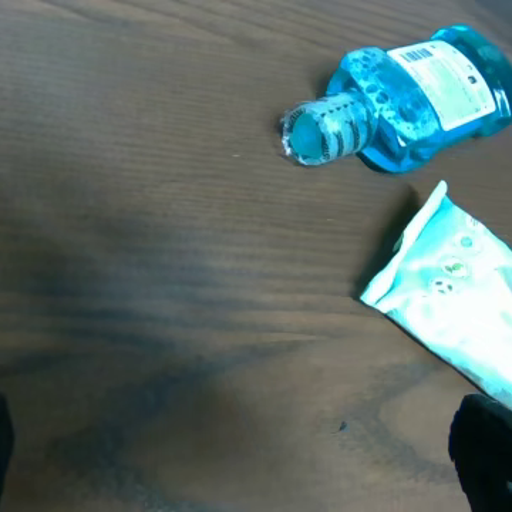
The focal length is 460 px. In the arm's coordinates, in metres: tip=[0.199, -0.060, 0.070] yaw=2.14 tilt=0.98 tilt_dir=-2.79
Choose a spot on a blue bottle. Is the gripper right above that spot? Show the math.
Blue bottle: at (411, 104)
Going straight down, the gripper lands at: (150, 454)
Gap right in the image: about 0.116 m
Gap up in the image: about 0.172 m
Image right, in the arm's axes = (cos(yaw), sin(yaw)) = (cos(2.14), sin(2.14)) = (-0.539, 0.842)
Image up, in the arm's axes = (-sin(yaw), cos(yaw)) = (-0.842, -0.539)
Move = gap right * image right + gap up * image up = 0.116 * (-0.539, 0.842) + 0.172 * (-0.842, -0.539) = (-0.207, 0.005) m
Target = tip + move = (0.199, -0.060) + (-0.207, 0.005) = (-0.008, -0.055) m
Length of the move = sqrt((-0.207)^2 + 0.005^2) = 0.207 m
Lined up (within 0.02 m)? 0.207 >= 0.02, so no
